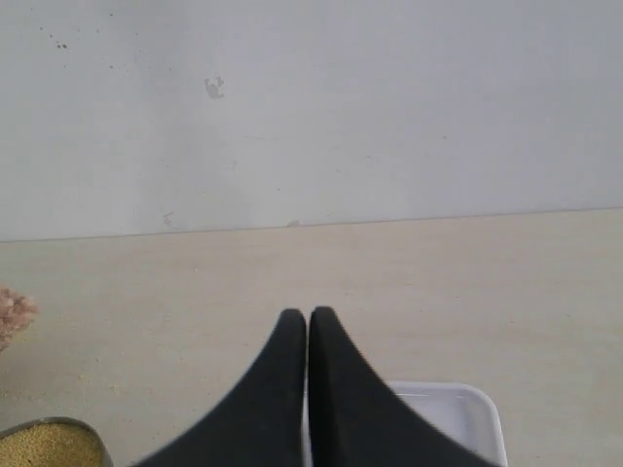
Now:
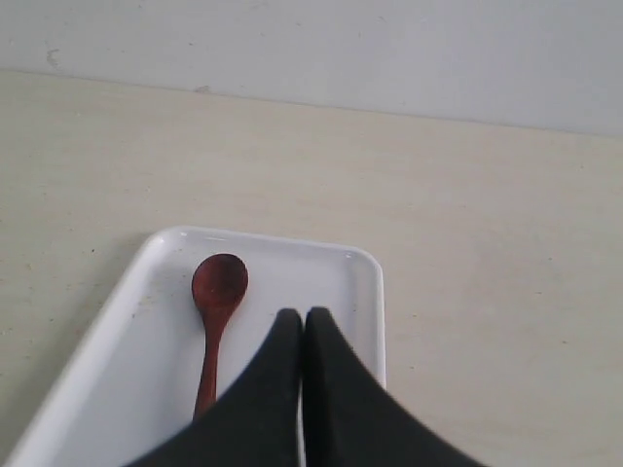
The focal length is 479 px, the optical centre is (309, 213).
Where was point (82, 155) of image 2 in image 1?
[204, 312]
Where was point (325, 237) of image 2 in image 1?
[433, 374]
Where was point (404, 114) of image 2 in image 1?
[487, 215]
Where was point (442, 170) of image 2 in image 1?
[539, 277]
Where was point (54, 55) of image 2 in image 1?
[169, 218]
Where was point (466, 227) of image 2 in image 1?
[577, 343]
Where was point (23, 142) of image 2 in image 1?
[156, 307]
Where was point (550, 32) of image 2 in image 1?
[622, 121]
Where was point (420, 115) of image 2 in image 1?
[503, 214]
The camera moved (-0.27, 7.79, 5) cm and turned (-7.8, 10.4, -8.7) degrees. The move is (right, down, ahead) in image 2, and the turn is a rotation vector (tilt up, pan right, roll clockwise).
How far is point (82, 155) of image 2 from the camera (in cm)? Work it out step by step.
Match in image 1: (204, 312)
Lens distortion: small
Corrected for the turn = (204, 312) rotated by (7.8, -10.4, 8.7) degrees = (101, 225)
Parallax in y = 225 − 155 = 70 px
Pixels from centre = 225 − 213 = 12 px
Depth = (focal length × move down − pixels from centre × move ahead) / parallax = (479 × 7.79 − 12 × 5) / 70 = (3731.41 − 60) / 70 = 3671.41 / 70 = 52.4 cm
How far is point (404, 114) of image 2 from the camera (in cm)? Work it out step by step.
Match in image 1: (487, 215)
Lens distortion: small
Corrected for the turn = (487, 215) rotated by (7.8, -10.4, 8.7) degrees = (397, 170)
Parallax in y = 170 − 114 = 56 px
Pixels from centre = 170 − 213 = -43 px
Depth = (focal length × move down − pixels from centre × move ahead) / parallax = (479 × 7.79 − (-43) × 5) / 56 = (3731.41 − (-215)) / 56 = 3946.41 / 56 = 70.5 cm
